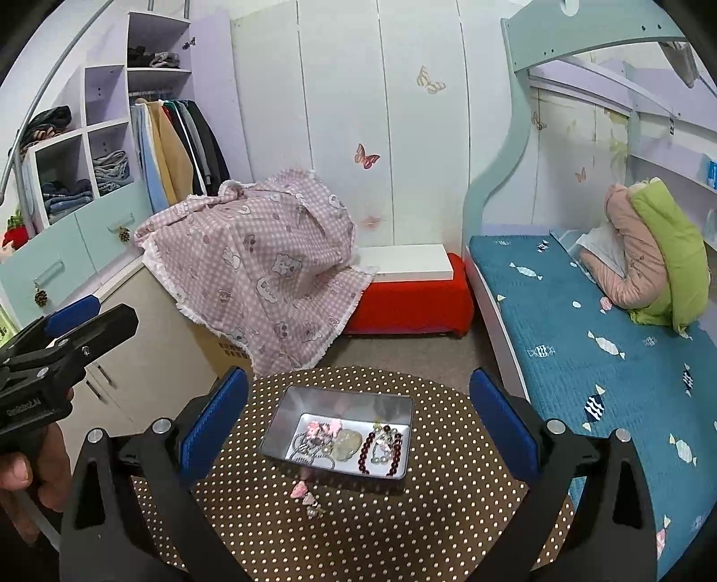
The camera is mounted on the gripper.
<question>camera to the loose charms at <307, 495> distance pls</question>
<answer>About 23.2 cm.</answer>
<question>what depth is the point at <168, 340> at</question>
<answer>That's 90.0 cm.</answer>
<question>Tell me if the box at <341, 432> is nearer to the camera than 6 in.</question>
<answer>No.</answer>
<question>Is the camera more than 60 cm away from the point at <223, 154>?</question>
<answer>Yes.</answer>
